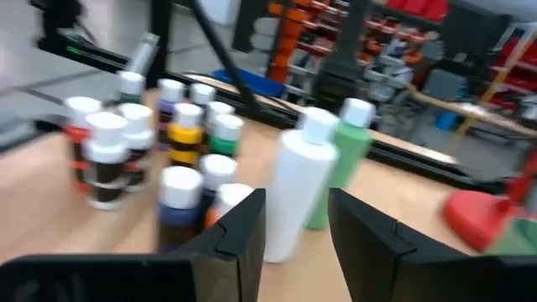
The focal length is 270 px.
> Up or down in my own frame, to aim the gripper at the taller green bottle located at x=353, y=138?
down
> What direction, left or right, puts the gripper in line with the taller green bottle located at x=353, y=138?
right
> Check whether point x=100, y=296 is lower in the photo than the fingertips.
yes
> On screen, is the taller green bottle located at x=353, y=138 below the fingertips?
no
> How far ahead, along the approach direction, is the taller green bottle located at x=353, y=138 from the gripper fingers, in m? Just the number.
0.168
